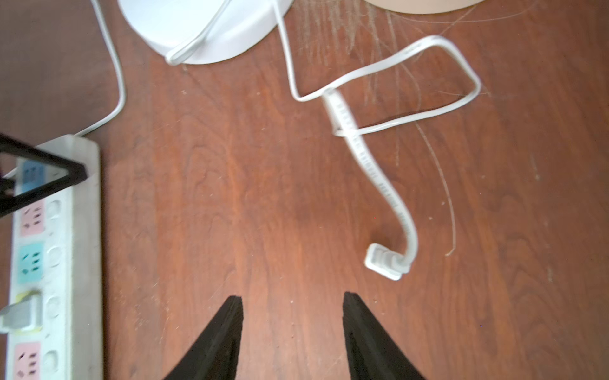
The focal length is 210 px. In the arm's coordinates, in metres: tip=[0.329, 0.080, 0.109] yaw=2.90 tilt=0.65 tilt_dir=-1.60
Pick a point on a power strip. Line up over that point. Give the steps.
Power strip: at (54, 349)
Spot straight below the gripper: (316, 269)
Error right in the picture ~ -0.228 m
Error up in the picture ~ -0.065 m
Picture right, in the arm's axes = (cos(yaw), sin(yaw)) = (cos(2.90), sin(2.90)) = (-0.971, 0.239)
Picture up, in the arm's axes = (-sin(yaw), cos(yaw)) = (-0.239, -0.971)
Move = error right * picture right + error up * picture up = -0.228 * (-0.971, 0.239) + (-0.065) * (-0.239, -0.971) = (0.237, 0.009) m
Goal = tip + move = (0.329, 0.080) + (0.237, 0.009) = (0.566, 0.089) m
Length of the move = sqrt(0.237**2 + 0.009**2) = 0.237 m
Lined up before moving (within 0.02 m)? 0.237 >= 0.02, so no
